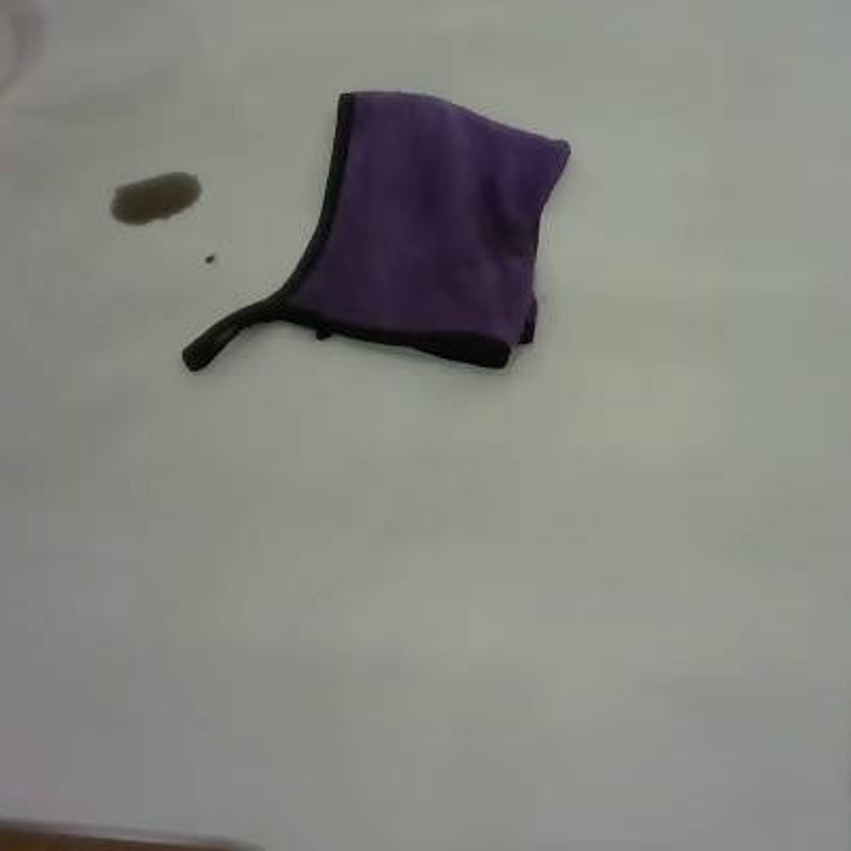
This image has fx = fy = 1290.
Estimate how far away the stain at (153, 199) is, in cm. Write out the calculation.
Actual span ≈ 4.2 cm
Opposite edges: (110, 211), (201, 186)
Apparent span = √((201 - 110)² + (211 - 186)²) = 94 px
Depth = focal length × actual span / apparent span = 1290 × 4.2 / 94 = 57.6 cm
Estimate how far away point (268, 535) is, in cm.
50.7
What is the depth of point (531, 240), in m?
0.566
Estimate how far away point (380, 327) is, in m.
0.547
